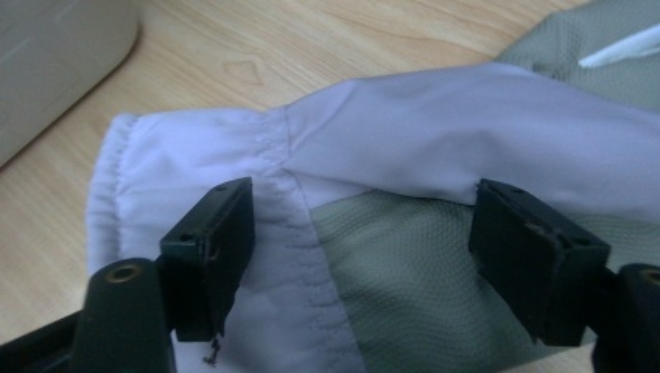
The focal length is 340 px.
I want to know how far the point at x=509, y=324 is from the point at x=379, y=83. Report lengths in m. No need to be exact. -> 0.08 m
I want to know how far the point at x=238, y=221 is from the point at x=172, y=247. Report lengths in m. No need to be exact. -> 0.02 m
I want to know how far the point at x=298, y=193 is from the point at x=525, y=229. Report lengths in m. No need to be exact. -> 0.06 m
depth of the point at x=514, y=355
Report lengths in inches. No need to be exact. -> 4 in
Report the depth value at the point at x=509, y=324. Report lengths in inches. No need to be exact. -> 4 in
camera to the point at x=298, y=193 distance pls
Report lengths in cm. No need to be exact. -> 10 cm
